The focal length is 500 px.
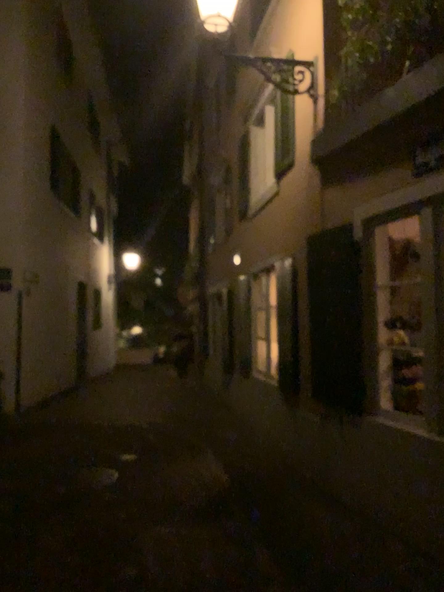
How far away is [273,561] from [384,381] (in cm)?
156

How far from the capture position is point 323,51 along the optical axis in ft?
15.0

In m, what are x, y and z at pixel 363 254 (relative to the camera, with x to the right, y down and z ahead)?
(1.12, -0.28, 3.96)

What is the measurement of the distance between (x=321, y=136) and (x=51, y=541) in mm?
3889

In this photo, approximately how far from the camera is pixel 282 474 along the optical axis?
4.96 m

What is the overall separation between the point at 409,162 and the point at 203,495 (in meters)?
3.33

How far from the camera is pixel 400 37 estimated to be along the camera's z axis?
3207mm

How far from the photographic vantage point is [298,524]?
382 centimetres

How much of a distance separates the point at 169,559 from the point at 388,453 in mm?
1681

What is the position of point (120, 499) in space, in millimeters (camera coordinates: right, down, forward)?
(-911, 1897, 4543)

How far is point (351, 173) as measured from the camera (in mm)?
4086

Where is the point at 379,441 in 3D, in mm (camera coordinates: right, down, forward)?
(1156, 1112, 3676)

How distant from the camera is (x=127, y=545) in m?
3.57

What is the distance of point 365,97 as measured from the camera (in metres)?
3.81

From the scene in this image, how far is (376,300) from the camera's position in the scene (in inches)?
156

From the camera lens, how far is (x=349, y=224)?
4.16m
